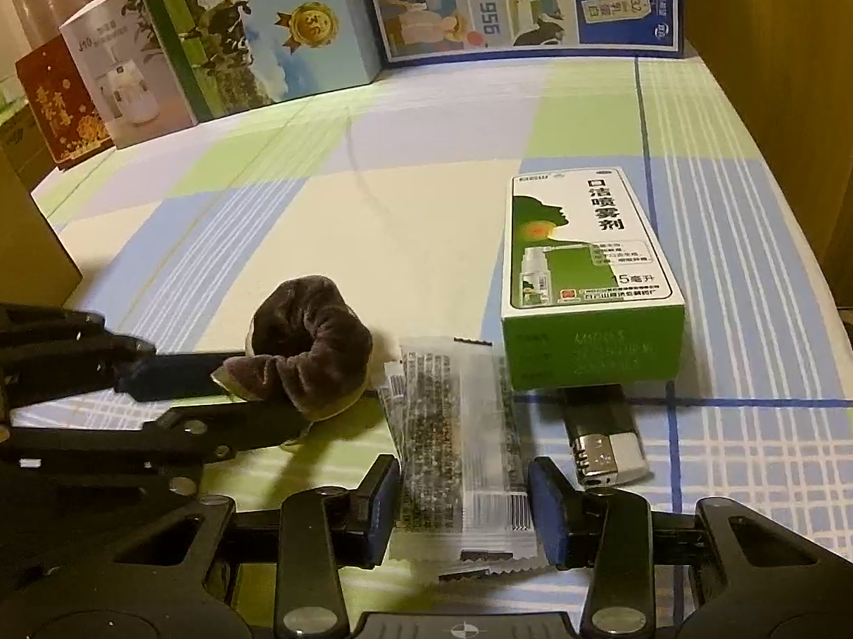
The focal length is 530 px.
**Question:** Quick check: the small green box at (x=592, y=305) wider than 10 centimetres?
[1] Yes
[2] No
**Answer:** 2

**Question:** Estimate how far from the lens the small green box at (x=592, y=305) is.
[1] 15.2 centimetres
[2] 22.8 centimetres
**Answer:** 1

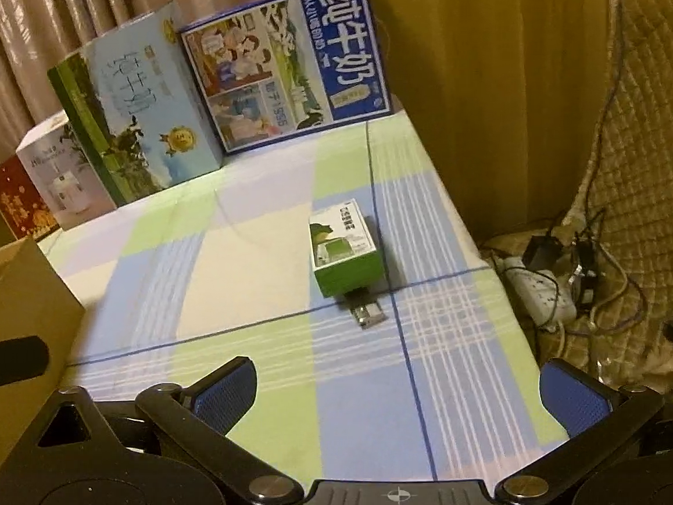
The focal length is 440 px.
**Question:** Estimate how far from the lens the small green box at (x=346, y=257) is.
[1] 52.1 centimetres
[2] 36.0 centimetres
**Answer:** 2

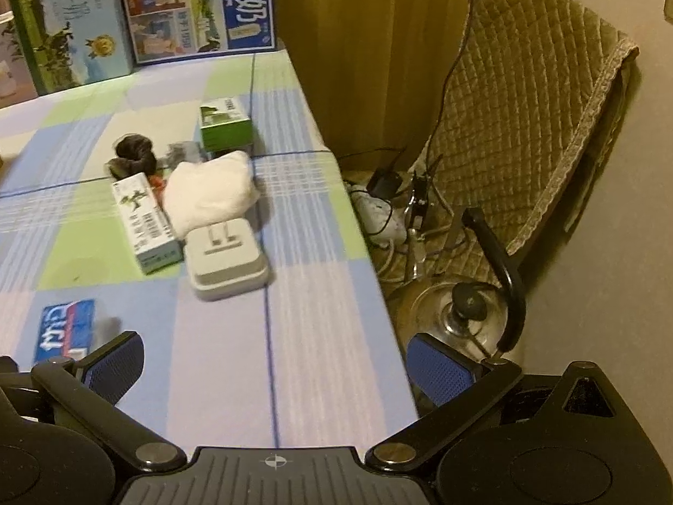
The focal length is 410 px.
**Question:** Estimate how far from the lens the white cloth at (x=208, y=192) is.
[1] 68.3 centimetres
[2] 36.8 centimetres
**Answer:** 2

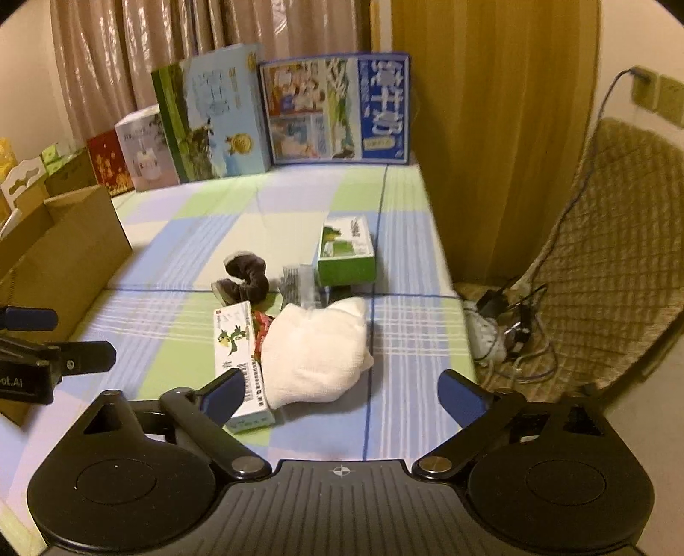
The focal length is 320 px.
**Question:** Estimate how far from the lens the green box at (x=345, y=248) is.
[1] 124.7 centimetres
[2] 63.9 centimetres
[3] 243.3 centimetres
[4] 32.8 centimetres
**Answer:** 4

